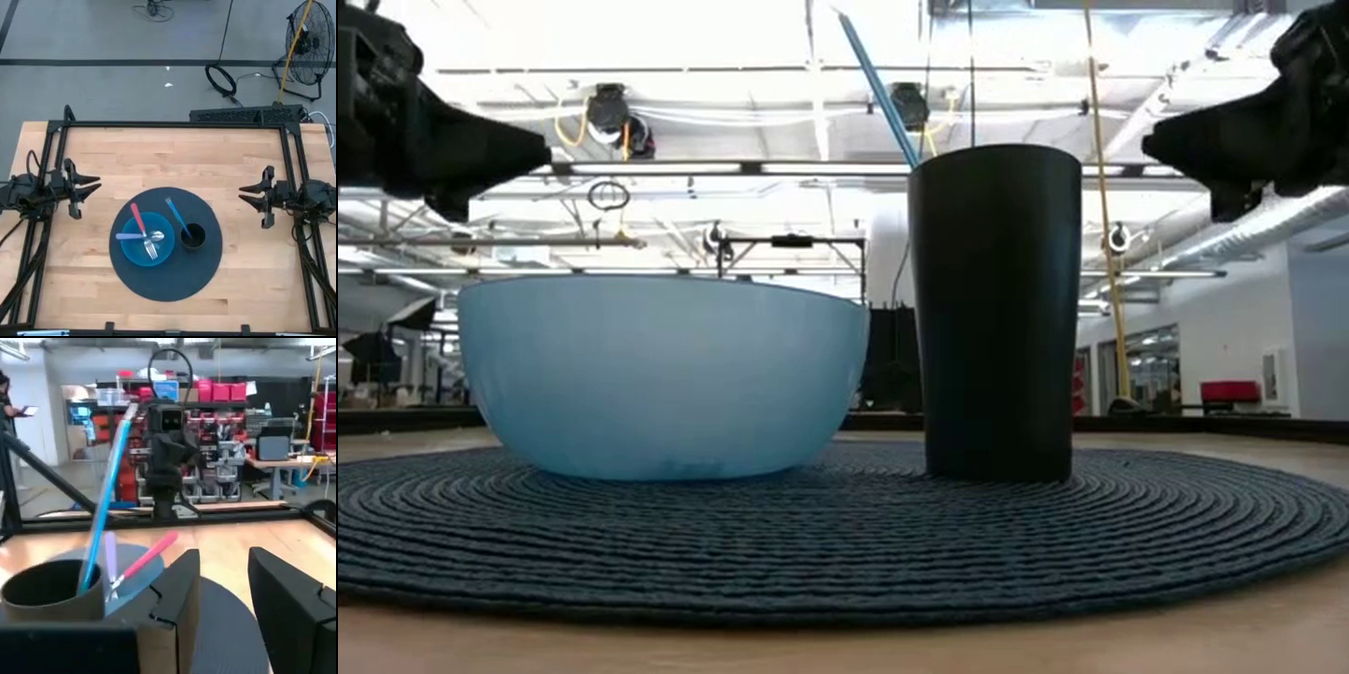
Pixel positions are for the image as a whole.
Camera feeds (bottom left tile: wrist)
Depth reading at point (61, 482)? (in feet) A rough figure will do. 2 ft
Checking: how far is point (28, 506) from my camera right now? (in feet) A rough figure will do. 12 ft
What depth does the camera see point (242, 400) at? (in feet) A rough figure will do. 7 ft
Give me the depth of point (205, 412). (in feet) A rough figure will do. 8 ft
How big is the depth gap between point (91, 373) and point (156, 585)? (in feet) A rough figure will do. 17 ft
